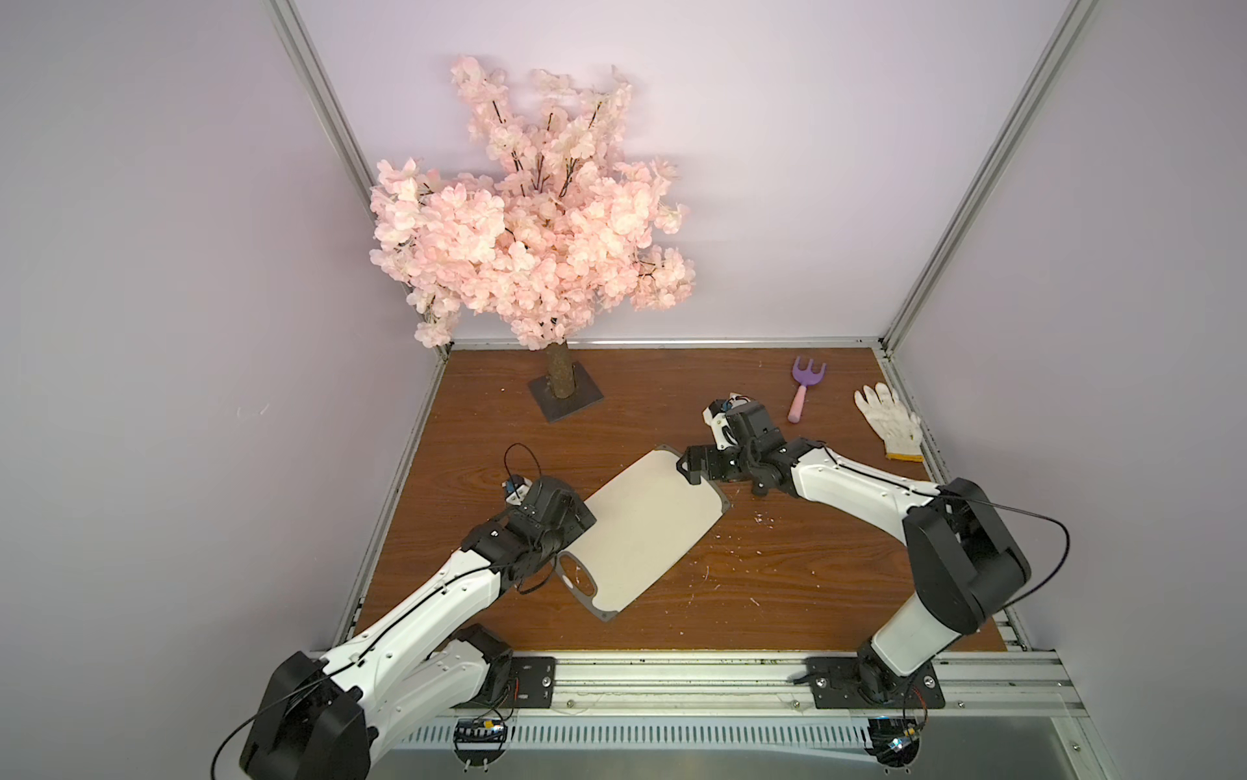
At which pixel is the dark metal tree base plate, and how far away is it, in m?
(585, 392), 1.141 m
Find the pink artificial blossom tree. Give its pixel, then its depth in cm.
(560, 231), 77.6 cm
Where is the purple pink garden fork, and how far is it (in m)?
(806, 377), 1.147 m
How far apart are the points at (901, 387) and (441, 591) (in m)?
1.142
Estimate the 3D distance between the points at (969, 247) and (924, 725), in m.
0.884
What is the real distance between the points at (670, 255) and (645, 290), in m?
0.072
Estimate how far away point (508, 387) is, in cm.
115.9
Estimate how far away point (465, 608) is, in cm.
52.7
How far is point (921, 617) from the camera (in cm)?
54.0
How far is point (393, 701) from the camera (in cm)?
51.2
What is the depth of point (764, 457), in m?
0.692
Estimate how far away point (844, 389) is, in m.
1.128
